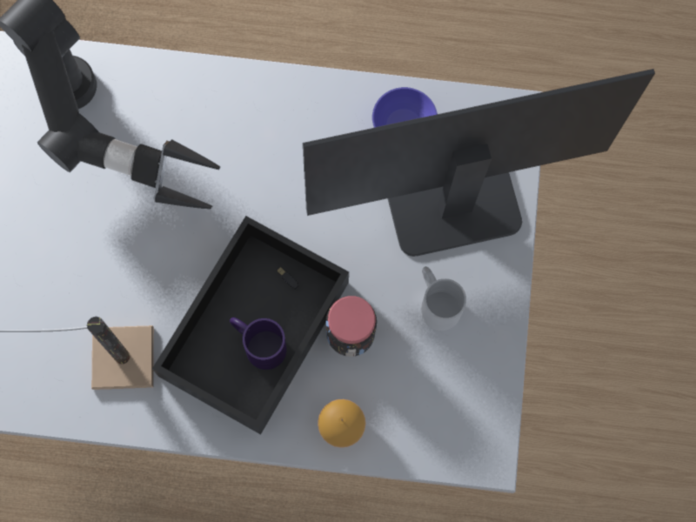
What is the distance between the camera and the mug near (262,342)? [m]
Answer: I'd say 2.10 m.
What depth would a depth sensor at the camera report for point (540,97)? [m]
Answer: About 1.77 m from the camera.
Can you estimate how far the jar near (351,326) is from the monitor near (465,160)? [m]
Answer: 0.33 m or so.
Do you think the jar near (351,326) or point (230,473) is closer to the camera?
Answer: the jar near (351,326)
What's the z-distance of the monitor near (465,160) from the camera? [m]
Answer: The depth is 1.90 m.
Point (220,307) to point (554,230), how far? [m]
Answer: Estimated: 1.23 m.
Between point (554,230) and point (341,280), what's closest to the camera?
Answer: Point (341,280) is closest.
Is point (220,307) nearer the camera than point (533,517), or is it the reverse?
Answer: The closer one is point (220,307).
